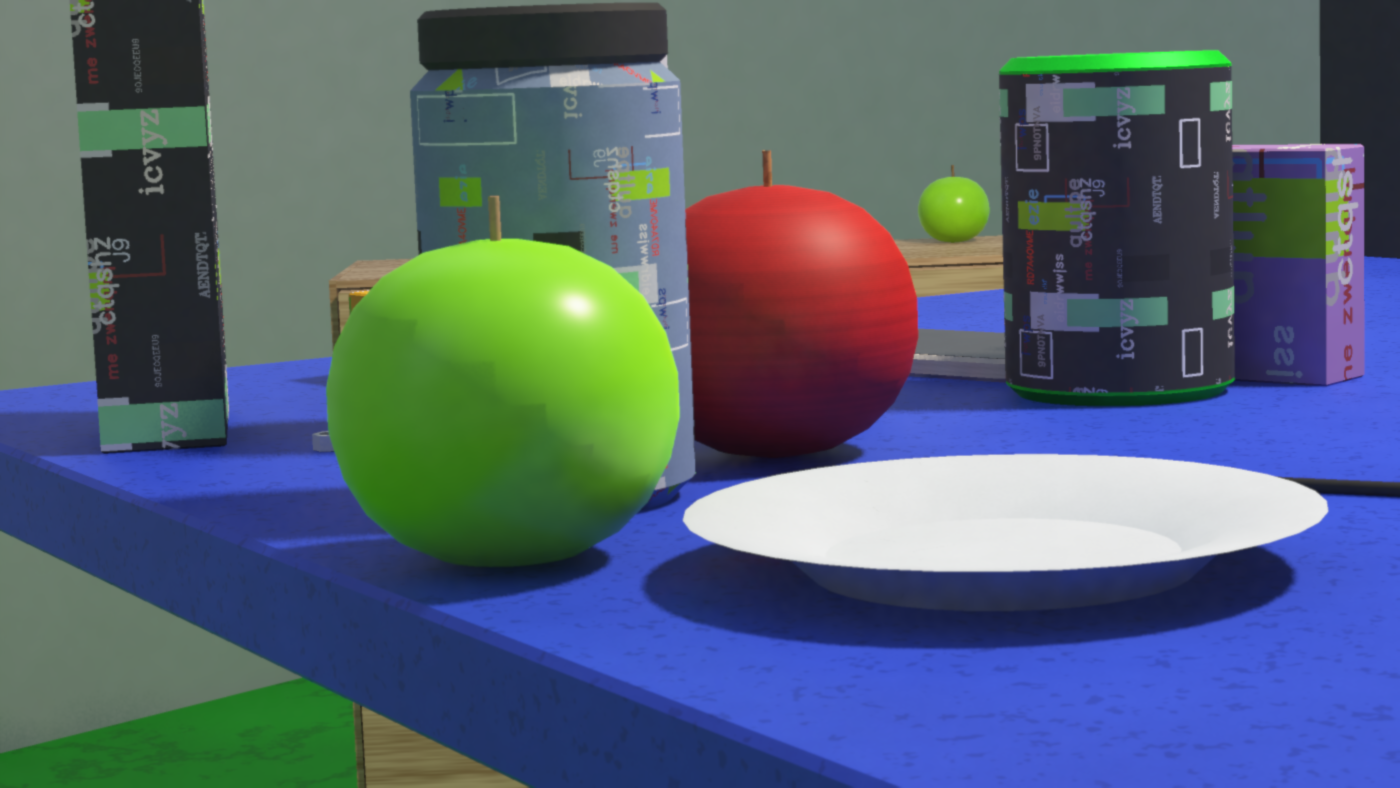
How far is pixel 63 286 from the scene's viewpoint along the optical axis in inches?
130.78

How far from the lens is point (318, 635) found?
59.6cm

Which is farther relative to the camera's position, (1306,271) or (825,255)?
(1306,271)

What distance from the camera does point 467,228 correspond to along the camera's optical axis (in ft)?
2.075

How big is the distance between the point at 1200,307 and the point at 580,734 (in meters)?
0.372

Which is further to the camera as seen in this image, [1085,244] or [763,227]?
[1085,244]

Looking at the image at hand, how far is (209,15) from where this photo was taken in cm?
345.8

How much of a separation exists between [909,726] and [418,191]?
10.36 inches

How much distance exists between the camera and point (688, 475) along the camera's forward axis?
66.0 centimetres

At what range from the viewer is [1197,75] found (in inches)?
31.08

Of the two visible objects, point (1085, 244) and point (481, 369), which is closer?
point (481, 369)

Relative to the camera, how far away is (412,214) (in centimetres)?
373.7

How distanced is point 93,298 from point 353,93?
2.913 metres

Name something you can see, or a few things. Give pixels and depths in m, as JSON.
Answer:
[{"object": "plate", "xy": [1005, 526], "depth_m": 0.589}]

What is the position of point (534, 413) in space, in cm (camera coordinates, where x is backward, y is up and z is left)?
(-54.7, -0.4, 3.6)

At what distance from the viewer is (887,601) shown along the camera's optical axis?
529 mm

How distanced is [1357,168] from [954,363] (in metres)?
0.149

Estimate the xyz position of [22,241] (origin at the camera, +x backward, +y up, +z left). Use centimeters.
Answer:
(-327.4, 19.7, 87.3)
